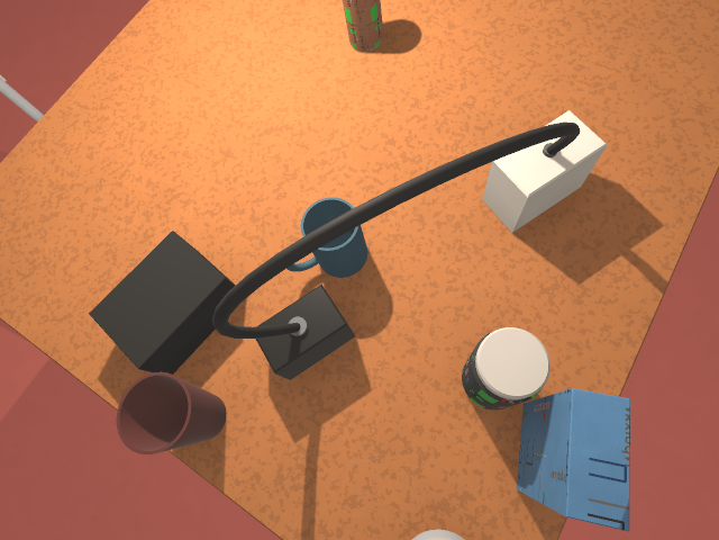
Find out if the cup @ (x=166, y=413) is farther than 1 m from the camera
no
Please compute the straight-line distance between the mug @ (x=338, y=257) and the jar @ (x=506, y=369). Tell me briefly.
Close to 0.217 m.
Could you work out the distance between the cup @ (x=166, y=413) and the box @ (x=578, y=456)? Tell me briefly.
Around 0.411 m, point to point.
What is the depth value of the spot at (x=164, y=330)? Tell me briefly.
Around 0.500 m.
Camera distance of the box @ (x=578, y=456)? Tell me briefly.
0.315 m.
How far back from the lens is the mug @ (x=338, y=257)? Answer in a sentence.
The mug @ (x=338, y=257) sits about 0.505 m away.
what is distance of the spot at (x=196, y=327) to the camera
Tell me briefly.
Around 0.529 m.
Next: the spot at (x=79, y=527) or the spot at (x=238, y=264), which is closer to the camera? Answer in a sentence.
The nearer one is the spot at (x=238, y=264).
